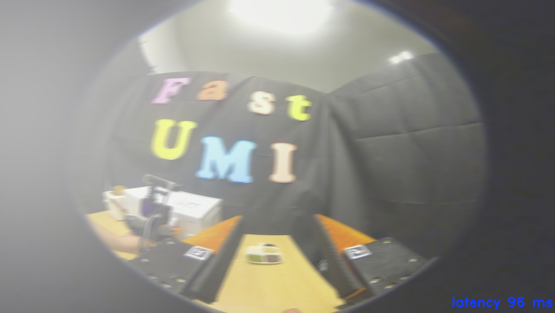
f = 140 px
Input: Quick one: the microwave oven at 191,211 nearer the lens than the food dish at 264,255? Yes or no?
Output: Yes.
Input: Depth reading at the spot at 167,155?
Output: About 774 mm.
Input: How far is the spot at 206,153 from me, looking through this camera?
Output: About 867 mm.
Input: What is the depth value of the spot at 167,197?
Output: About 449 mm.
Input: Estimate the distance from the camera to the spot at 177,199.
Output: About 471 mm.
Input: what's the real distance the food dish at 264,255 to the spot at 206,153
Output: About 783 mm.
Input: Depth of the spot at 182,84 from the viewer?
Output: About 871 mm.
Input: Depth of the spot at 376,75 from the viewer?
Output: About 578 mm.
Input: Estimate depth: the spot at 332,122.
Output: About 963 mm.
